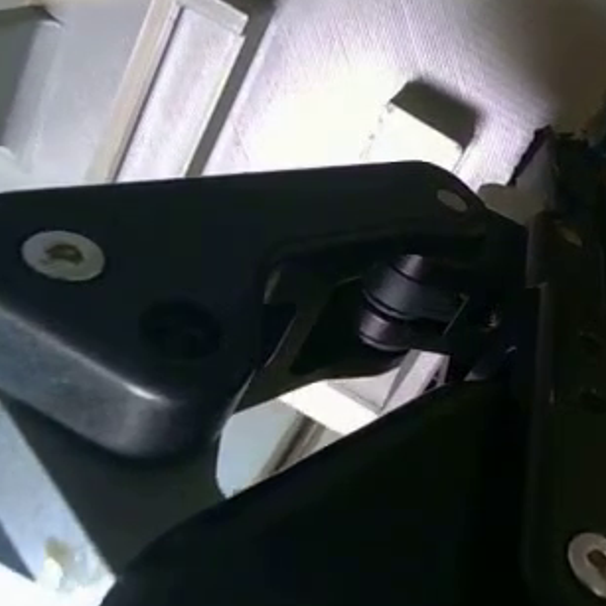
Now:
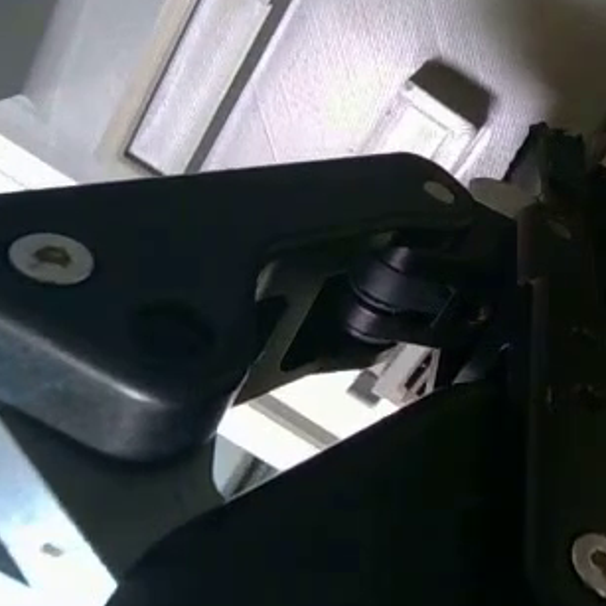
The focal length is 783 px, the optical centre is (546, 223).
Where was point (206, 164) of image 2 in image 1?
hidden
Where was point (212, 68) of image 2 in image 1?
[191, 104]
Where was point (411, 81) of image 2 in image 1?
[392, 104]
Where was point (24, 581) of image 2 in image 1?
on the gripper
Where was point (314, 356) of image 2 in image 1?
on the gripper
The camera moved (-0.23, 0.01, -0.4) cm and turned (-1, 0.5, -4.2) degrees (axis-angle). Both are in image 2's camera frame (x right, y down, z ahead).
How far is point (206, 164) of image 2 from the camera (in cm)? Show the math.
Same point in image 1: hidden, so can't triangulate
Depth by eye ≈ 17.7 cm
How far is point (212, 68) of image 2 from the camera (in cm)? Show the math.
Same point in image 1: (191, 104)
Lens distortion: small
Without the rotation = (191, 104) rotated by (1, -0.5, 4.2) degrees = (192, 63)
Shift in x = 192 - 212 = -20 px
Pixels from centre = 192 - 546 = -354 px
Depth = (focal length * move right - pixels from centre * move ahead) / shift = (783 * (-0.23) - (-354) * (-0.4)) / (-20) = (-180.09 - 141.6) / (-20) = -321.69 / (-20) = 16.1 cm
